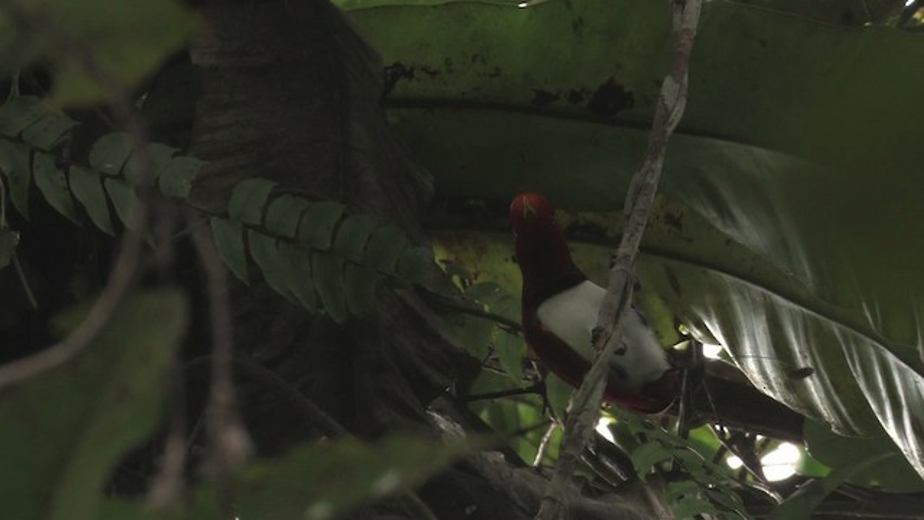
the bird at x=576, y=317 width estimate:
0.06 meters.
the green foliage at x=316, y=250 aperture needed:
0.06 meters.
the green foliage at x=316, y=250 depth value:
1.21 meters.
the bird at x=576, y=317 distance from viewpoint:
1.27 meters.
